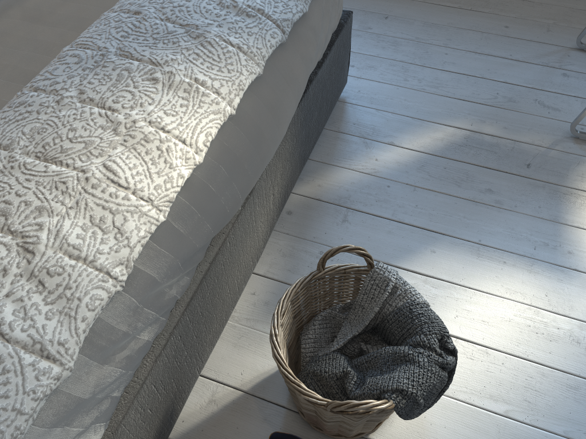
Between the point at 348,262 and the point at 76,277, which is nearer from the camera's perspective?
the point at 76,277

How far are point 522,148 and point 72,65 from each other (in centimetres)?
138

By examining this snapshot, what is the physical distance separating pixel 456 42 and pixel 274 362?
1.54 metres

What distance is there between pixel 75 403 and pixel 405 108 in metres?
1.48

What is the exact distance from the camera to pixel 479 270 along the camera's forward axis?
1.40 metres

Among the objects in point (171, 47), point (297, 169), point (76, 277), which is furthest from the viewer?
point (297, 169)

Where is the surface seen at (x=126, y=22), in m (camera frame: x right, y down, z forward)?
(-0.35, -0.44, 1.07)

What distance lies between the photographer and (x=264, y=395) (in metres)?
1.20

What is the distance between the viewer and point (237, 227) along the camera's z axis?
1145 millimetres

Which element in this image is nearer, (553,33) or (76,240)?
(76,240)

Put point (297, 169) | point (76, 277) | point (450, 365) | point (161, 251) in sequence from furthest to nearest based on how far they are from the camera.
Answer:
point (297, 169) > point (450, 365) > point (161, 251) > point (76, 277)

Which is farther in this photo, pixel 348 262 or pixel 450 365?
pixel 348 262

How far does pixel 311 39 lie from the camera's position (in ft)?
4.18

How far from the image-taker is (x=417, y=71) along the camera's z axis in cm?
196

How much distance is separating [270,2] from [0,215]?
0.76 m

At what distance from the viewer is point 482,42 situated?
2.07 m

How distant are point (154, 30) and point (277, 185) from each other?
49cm

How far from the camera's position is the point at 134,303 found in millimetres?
810

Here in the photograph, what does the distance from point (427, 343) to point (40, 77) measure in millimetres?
889

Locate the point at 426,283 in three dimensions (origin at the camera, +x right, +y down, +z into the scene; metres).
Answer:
(0.36, 0.15, 1.38)

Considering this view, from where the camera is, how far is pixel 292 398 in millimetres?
1192

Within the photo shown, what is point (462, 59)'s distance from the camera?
200 centimetres

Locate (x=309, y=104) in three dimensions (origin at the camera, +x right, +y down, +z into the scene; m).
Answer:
(0.05, -0.36, 1.46)
